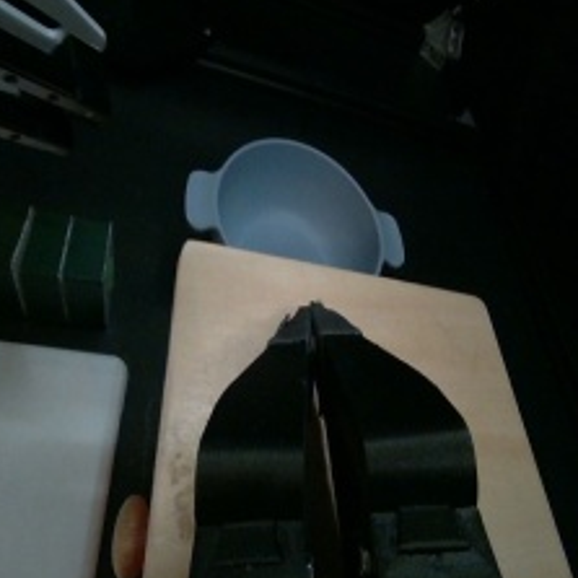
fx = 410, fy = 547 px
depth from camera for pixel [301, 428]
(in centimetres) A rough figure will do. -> 8
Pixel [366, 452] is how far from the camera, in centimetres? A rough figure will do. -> 7
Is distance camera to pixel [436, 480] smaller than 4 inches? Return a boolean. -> true
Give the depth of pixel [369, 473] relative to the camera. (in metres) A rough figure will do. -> 0.07
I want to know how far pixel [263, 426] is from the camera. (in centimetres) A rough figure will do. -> 8
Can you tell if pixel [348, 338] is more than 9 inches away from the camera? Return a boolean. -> false
